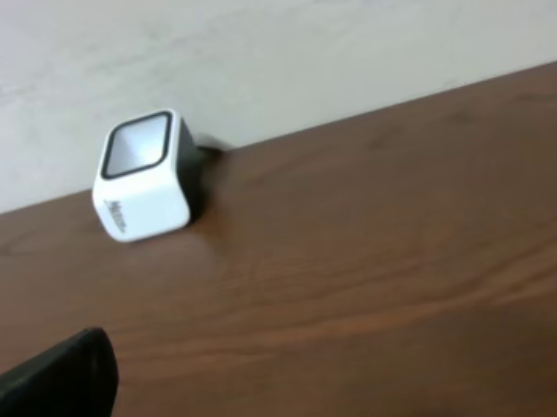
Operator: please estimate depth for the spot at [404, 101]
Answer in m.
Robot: 0.585 m
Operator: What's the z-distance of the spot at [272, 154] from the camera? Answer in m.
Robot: 0.591 m
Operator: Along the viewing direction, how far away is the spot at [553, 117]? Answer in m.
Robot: 0.441 m
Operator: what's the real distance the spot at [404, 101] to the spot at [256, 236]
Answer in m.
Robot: 0.261 m
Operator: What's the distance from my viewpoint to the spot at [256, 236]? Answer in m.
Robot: 0.457 m
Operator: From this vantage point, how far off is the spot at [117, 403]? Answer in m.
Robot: 0.351 m
